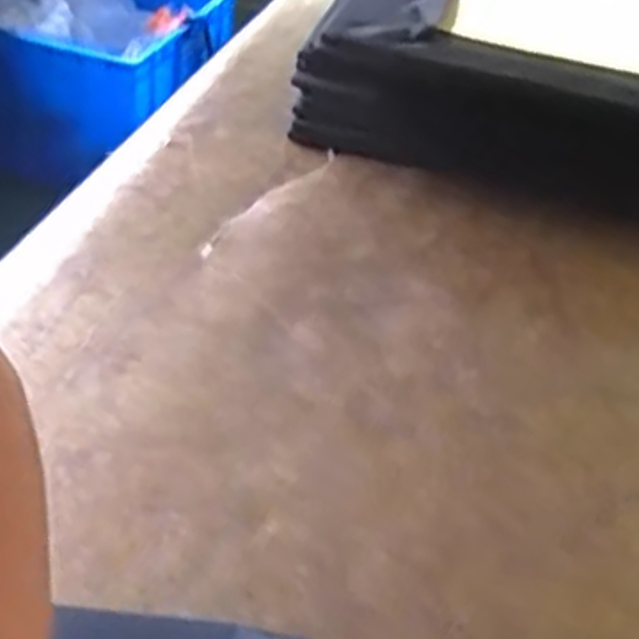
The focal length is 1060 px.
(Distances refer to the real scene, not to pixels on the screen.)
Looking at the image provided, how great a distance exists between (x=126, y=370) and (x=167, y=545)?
0.133m

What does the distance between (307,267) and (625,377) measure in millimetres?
222

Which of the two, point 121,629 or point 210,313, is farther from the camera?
point 210,313

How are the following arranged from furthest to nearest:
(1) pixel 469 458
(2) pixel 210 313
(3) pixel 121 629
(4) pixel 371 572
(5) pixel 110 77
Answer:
(5) pixel 110 77, (2) pixel 210 313, (1) pixel 469 458, (4) pixel 371 572, (3) pixel 121 629

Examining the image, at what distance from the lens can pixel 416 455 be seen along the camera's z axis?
0.592 meters

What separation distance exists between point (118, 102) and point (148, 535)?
182.0 centimetres

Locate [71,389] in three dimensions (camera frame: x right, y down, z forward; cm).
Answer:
(-14.0, 4.0, 60.7)

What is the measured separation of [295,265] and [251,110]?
8.14 inches

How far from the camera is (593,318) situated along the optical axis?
0.700 metres

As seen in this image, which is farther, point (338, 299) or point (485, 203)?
point (485, 203)

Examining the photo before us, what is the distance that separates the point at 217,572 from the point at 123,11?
218.3cm

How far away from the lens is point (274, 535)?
54.3cm

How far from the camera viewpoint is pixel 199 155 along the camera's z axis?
2.700ft

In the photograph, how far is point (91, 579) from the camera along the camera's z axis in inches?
20.10

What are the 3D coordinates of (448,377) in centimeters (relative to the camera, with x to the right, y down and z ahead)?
(7.9, 3.5, 64.7)

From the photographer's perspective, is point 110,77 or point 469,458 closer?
point 469,458

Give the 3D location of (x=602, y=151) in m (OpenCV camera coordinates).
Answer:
(0.212, -0.126, 0.780)

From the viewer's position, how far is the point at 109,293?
0.685 meters

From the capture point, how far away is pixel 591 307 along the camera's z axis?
0.707m

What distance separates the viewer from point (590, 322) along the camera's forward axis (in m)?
0.697

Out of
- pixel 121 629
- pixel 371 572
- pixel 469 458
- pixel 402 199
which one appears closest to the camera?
pixel 121 629

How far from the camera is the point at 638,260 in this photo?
76.8cm

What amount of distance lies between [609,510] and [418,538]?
0.110 meters
